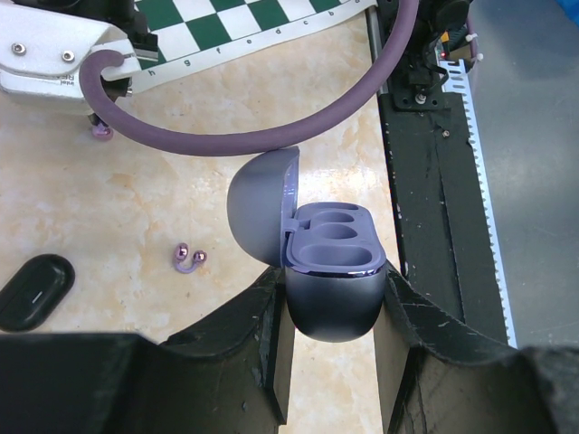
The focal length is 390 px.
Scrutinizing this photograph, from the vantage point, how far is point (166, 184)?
39.3cm

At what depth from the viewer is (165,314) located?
1.210 ft

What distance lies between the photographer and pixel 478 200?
0.454m

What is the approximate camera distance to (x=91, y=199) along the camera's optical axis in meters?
0.378

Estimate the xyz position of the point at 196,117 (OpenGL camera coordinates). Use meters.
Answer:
(-0.093, 0.101, -0.413)

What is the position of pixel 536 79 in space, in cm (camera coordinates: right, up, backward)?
(34.9, 19.6, -51.5)

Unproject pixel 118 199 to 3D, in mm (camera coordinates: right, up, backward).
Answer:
(-157, 16, -382)

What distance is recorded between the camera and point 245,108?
0.425 metres

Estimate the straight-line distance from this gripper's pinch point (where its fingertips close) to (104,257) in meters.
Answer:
0.286

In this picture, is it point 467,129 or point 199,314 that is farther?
point 467,129

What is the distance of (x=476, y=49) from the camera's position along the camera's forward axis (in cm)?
50.1

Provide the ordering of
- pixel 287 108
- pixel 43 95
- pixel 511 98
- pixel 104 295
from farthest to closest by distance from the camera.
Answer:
1. pixel 511 98
2. pixel 287 108
3. pixel 104 295
4. pixel 43 95

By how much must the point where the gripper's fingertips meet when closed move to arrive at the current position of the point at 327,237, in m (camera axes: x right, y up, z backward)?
(-0.006, 0.013, 0.036)

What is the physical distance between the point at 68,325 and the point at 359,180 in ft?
1.013

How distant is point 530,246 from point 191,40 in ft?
1.521

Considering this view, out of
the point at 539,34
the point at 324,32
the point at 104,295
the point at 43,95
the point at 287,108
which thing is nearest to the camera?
the point at 43,95

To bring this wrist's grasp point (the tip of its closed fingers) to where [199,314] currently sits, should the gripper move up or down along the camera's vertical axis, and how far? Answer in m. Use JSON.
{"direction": "down", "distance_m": 0.071}

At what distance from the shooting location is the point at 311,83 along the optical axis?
447 millimetres

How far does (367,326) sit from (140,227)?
0.321m

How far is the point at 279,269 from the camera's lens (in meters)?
0.129

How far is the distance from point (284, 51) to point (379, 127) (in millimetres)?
139

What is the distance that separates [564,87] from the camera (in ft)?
1.718

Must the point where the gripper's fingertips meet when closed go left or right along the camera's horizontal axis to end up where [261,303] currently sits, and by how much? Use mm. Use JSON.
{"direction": "left", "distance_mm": 24}

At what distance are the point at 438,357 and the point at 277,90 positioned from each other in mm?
411

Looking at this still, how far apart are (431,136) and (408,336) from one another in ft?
1.397

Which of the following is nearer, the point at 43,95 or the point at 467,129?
the point at 43,95

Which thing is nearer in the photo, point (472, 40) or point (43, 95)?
point (43, 95)
